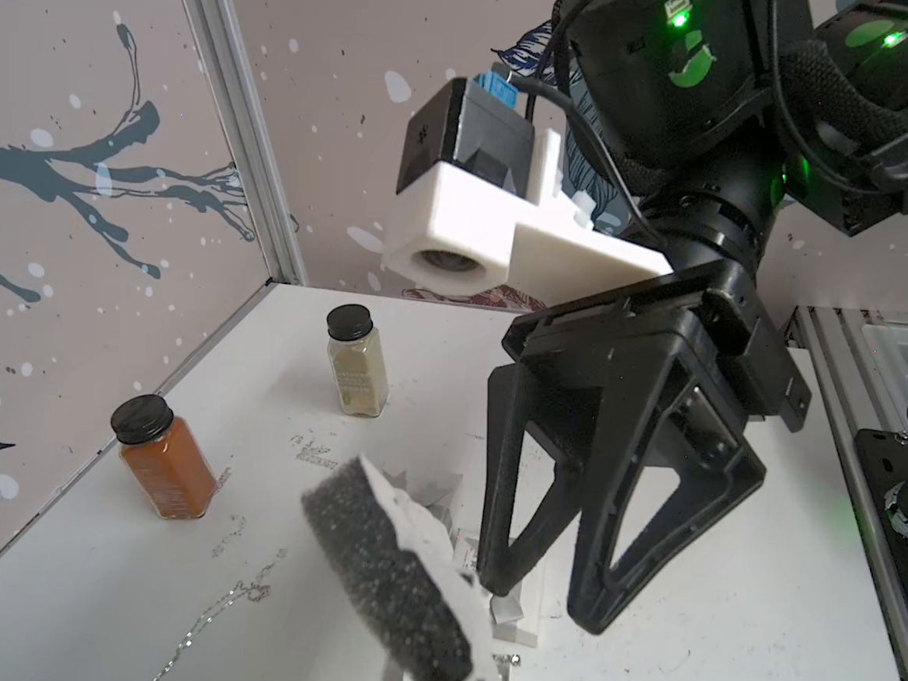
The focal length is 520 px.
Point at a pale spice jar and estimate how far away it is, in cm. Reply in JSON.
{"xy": [355, 352], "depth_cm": 50.5}
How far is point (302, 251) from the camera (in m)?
0.81
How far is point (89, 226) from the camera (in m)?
0.54
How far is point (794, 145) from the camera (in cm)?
20.1
